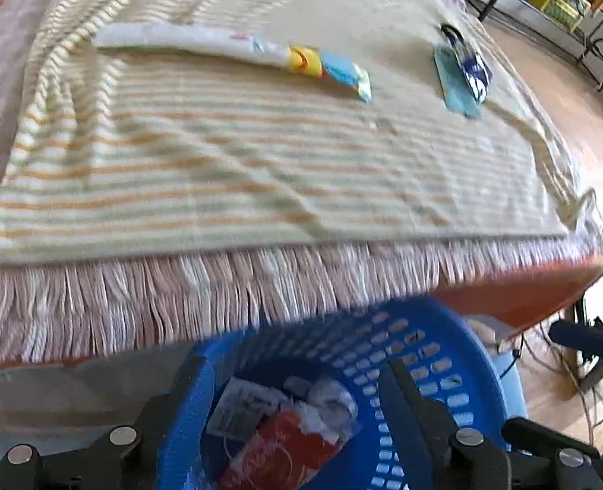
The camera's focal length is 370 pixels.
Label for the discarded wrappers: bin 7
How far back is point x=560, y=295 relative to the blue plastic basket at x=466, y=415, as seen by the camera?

Roughly 10 cm.

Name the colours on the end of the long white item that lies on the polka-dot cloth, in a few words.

Yellow and blue, but the cloth is striped

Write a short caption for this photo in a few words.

Striped cloth above a blue basket

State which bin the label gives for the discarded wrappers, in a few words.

Bin 7

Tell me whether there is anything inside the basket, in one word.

Yes

